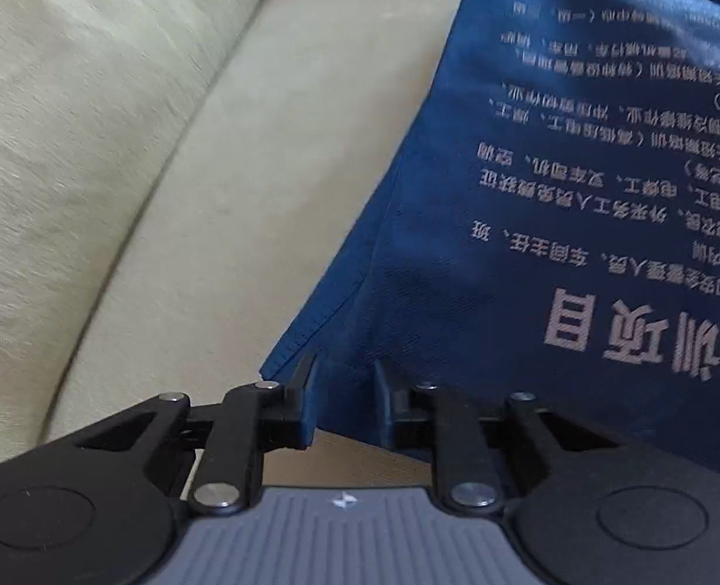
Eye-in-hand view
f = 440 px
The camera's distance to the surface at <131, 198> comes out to 31.4 centimeters.
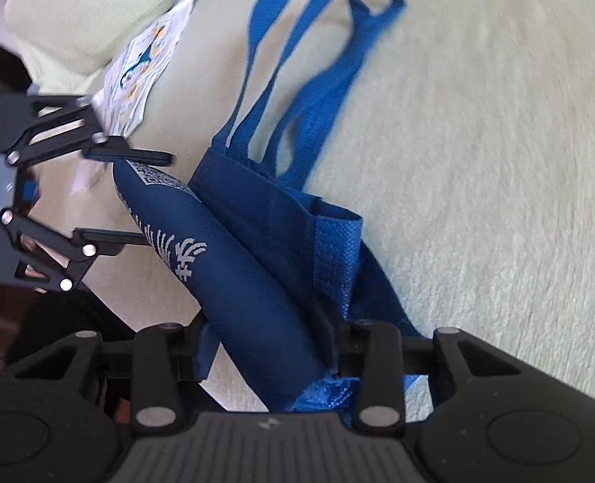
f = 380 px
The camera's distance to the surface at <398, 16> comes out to 19.8 centimeters.
